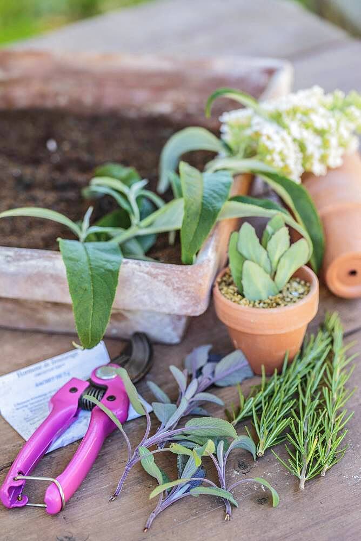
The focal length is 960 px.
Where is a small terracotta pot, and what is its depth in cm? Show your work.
Pixel: (268, 325)
Opposite edges: (230, 336), (316, 311)
Span in pixels = √((316 − 230)² + (336 − 311)²) = 90 px
Real span ≈ 5.9 cm
Distance = focal length × real span / span in pixels = 960 × 5.9 / 90 = 62.9 cm
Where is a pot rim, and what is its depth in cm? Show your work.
Pixel: (270, 310)
Opposite edges: (218, 296), (318, 289)
Span in pixels = √((318 − 218)² + (296 − 289)²) = 100 px
Real span ≈ 6.6 cm
Distance = focal length × real span / span in pixels = 960 × 6.6 / 100 = 63.4 cm
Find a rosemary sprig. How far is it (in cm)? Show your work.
Pixel: (321, 413)
Opposite edges: (301, 489), (337, 315)
Span in pixels = √((337 − 301)² + (489 − 315)²) = 178 px
Real span ≈ 11.2 cm
Distance = focal length × real span / span in pixels = 960 × 11.2 / 178 = 60.4 cm
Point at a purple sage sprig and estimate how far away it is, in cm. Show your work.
Pixel: (183, 403)
Opposite edges: (110, 499), (243, 355)
Span in pixels = √((243 − 110)² + (499 − 355)²) = 196 px
Real span ≈ 12.6 cm
Distance = focal length × real span / span in pixels = 960 × 12.6 / 196 = 61.7 cm
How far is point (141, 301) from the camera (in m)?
0.652
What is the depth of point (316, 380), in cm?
63.5
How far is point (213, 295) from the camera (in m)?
0.655
